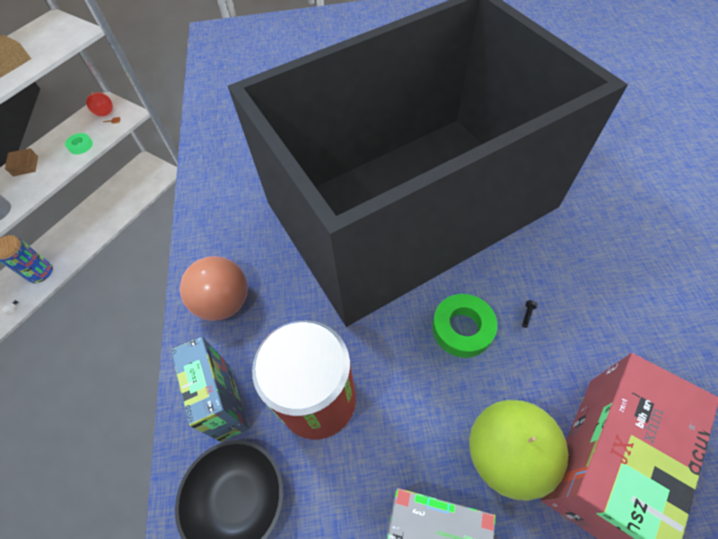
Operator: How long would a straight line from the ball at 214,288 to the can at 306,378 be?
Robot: The Euclidean distance from the ball at 214,288 to the can at 306,378 measures 15.5 centimeters.
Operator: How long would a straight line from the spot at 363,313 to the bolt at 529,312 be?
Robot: The Euclidean distance from the spot at 363,313 to the bolt at 529,312 measures 17.2 centimeters.
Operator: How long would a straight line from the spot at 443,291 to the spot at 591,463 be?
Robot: The Euclidean distance from the spot at 443,291 to the spot at 591,463 measures 21.4 centimeters.
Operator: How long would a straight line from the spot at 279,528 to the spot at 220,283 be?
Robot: The Euclidean distance from the spot at 279,528 to the spot at 220,283 measures 22.3 centimeters.
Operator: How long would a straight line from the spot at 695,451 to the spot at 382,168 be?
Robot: The Euclidean distance from the spot at 695,451 to the spot at 382,168 measures 42.3 centimeters.
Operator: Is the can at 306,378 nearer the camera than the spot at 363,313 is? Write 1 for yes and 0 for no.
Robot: 1
